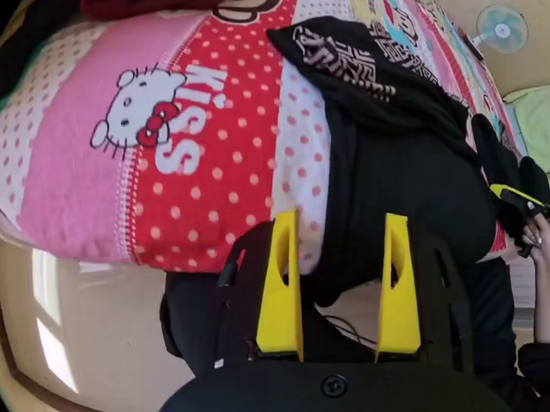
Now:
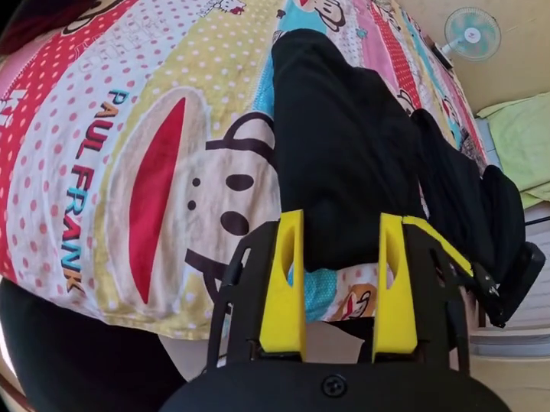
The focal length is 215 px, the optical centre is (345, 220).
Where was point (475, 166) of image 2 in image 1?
[514, 156]
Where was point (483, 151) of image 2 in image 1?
[514, 139]
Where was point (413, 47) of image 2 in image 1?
[455, 45]
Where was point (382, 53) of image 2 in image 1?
[445, 63]
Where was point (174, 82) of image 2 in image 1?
hidden
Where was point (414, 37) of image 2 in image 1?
[452, 34]
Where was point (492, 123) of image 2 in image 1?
[517, 108]
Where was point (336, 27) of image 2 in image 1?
[416, 43]
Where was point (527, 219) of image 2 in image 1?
out of view
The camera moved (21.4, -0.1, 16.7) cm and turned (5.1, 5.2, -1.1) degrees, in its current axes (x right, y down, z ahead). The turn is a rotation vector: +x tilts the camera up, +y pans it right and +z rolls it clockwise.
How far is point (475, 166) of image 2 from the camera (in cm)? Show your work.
Match in image 1: (514, 156)
Lens distortion: too large to triangulate
Estimated depth ~ 65.8 cm
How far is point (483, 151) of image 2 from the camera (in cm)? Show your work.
Match in image 1: (514, 139)
Lens distortion: too large to triangulate
Estimated depth ~ 111.5 cm
